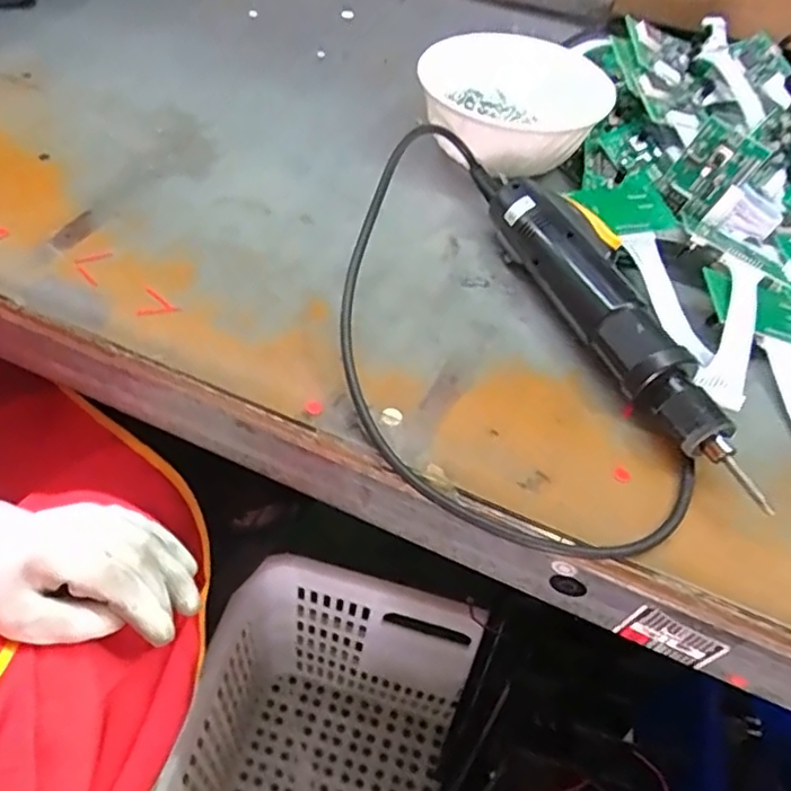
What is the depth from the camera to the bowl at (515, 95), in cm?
50.7
